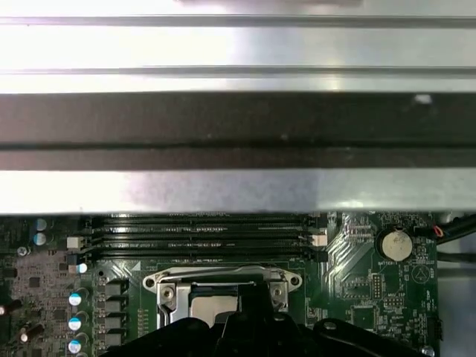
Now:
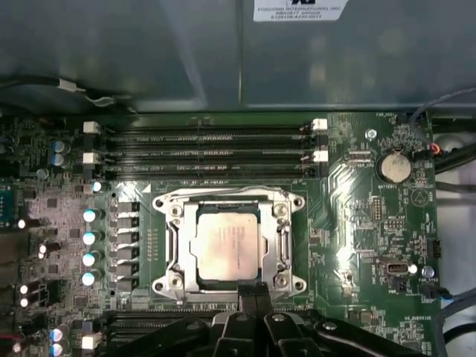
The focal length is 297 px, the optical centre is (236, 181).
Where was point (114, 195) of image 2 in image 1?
[101, 273]
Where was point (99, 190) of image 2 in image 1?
[85, 271]
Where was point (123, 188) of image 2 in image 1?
[111, 266]
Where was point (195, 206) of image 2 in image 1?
[188, 288]
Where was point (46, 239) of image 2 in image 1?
[28, 322]
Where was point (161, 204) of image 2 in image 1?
[151, 283]
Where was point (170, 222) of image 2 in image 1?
[162, 305]
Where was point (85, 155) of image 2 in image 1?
[69, 238]
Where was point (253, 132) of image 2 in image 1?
hidden
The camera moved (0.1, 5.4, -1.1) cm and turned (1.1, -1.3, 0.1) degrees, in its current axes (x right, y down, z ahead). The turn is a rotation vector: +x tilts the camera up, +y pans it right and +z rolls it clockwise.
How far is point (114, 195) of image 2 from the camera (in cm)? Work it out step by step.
Match in image 1: (101, 273)
Lens distortion: small
Corrected for the turn = (101, 273) rotated by (-1.1, 1.3, -0.1) degrees = (108, 279)
Shift in y = 279 - 195 = 84 px
Pixels from centre = 279 - 181 = 98 px
Depth = (focal length * move down - pixels from centre * move ahead) / shift = (297 * 5.4 - 98 * (-1.1)) / 84 = (1603.8 - (-107.8)) / 84 = 1711.6 / 84 = 20.4 cm
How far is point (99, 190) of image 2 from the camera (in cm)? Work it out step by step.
Match in image 1: (85, 271)
Lens distortion: small
Corrected for the turn = (85, 271) rotated by (-1.1, 1.3, -0.1) degrees = (93, 276)
Shift in y = 276 - 190 = 86 px
Pixels from centre = 276 - 181 = 95 px
Depth = (focal length * move down - pixels from centre * move ahead) / shift = (297 * 5.4 - 95 * (-1.1)) / 86 = (1603.8 - (-104.5)) / 86 = 1708.3 / 86 = 19.9 cm
